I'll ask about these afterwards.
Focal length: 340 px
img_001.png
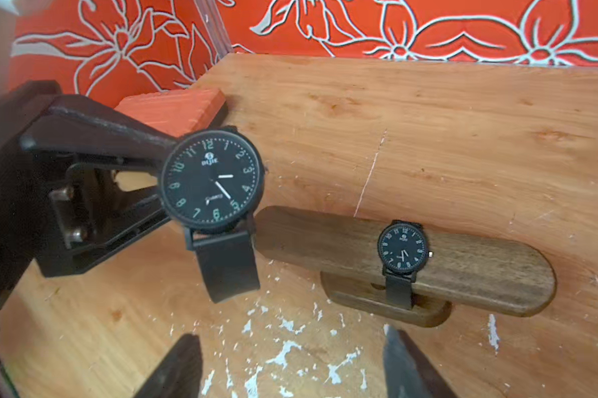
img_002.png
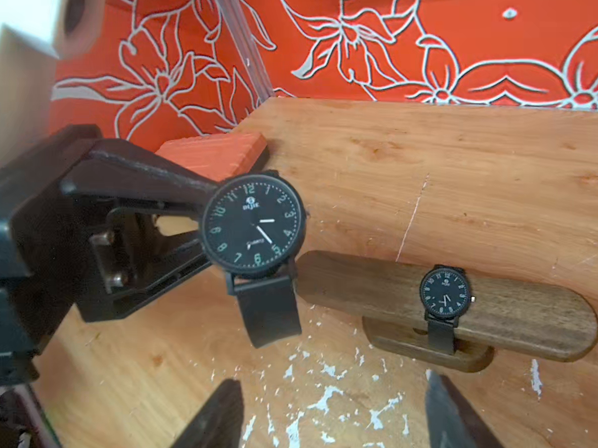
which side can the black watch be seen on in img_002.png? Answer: right
